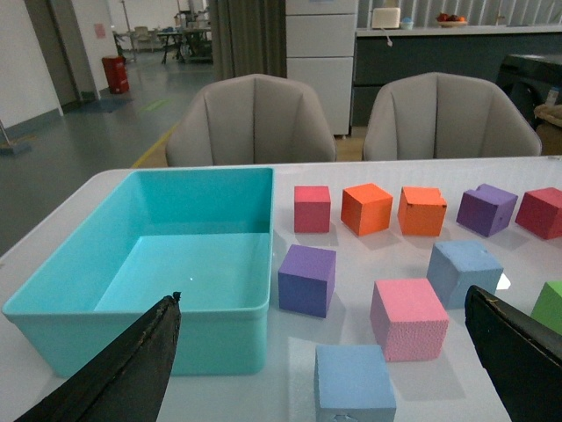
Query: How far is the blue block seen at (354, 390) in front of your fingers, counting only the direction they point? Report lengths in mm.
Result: Approximately 95 millimetres.
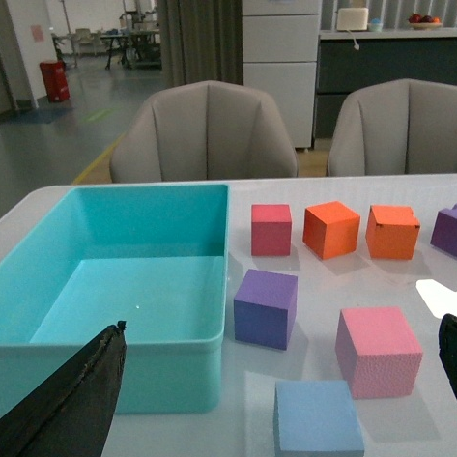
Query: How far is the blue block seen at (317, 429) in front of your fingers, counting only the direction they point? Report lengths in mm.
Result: Approximately 95 millimetres.
